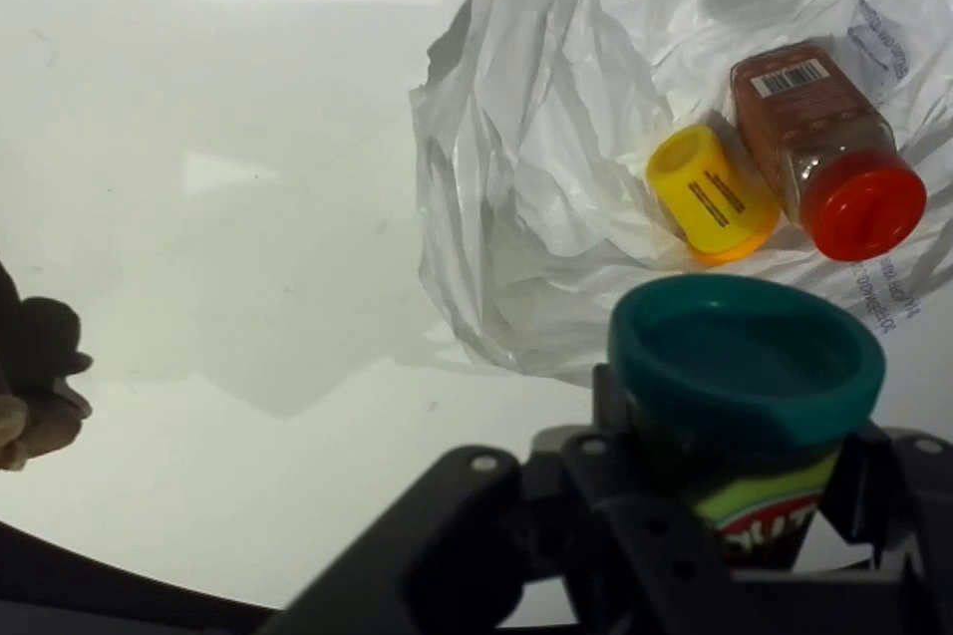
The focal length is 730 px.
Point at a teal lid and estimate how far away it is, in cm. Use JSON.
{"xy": [745, 362], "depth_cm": 14.2}
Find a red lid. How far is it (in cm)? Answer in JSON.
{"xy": [864, 197], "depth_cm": 27.2}
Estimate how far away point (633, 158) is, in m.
0.360
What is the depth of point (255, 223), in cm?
37.1
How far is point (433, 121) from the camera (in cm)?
28.6
